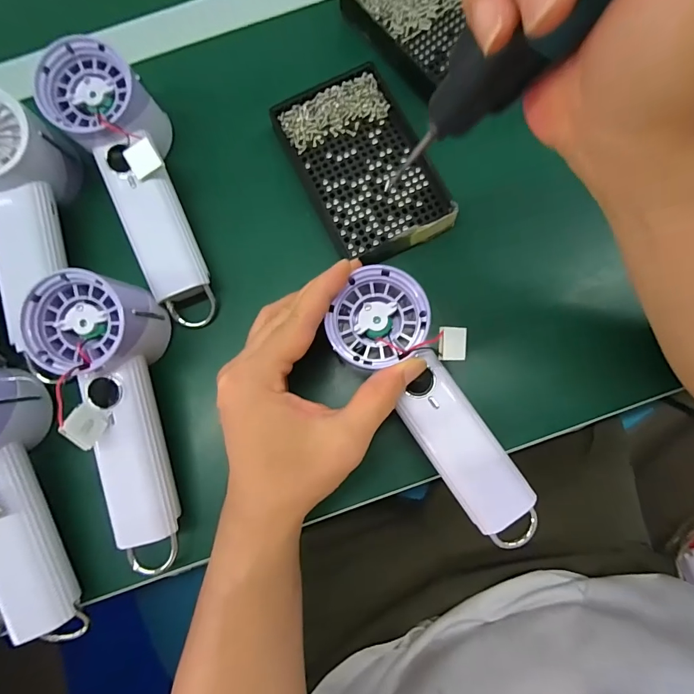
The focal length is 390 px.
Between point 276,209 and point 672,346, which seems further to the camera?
point 276,209

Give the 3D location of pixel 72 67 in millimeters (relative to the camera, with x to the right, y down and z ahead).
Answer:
(-184, -188, 278)

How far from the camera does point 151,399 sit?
27.0 cm

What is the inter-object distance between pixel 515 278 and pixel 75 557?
0.409 metres

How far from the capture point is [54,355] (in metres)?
0.249

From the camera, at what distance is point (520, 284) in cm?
35.7

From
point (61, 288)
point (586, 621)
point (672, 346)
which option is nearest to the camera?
point (672, 346)

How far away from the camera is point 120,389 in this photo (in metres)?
0.254

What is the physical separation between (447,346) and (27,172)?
308 mm

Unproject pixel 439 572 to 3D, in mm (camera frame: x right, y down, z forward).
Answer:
(96, 233, 398)

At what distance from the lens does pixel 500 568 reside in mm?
378

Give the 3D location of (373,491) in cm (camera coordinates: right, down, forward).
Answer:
(2.0, 10.5, 28.4)

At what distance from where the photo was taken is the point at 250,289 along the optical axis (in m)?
0.329

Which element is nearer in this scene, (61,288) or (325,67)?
(61,288)

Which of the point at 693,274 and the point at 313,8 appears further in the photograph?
the point at 313,8

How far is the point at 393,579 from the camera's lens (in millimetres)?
407

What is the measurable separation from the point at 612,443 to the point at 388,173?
1.176 ft

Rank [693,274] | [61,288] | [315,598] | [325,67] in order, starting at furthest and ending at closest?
[315,598] → [325,67] → [61,288] → [693,274]

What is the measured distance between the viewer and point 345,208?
294 mm

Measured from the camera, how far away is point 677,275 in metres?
0.187

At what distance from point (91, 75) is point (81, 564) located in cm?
33.3

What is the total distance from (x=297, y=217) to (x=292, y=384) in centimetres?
15.2

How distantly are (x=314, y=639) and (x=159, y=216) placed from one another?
15.91 inches
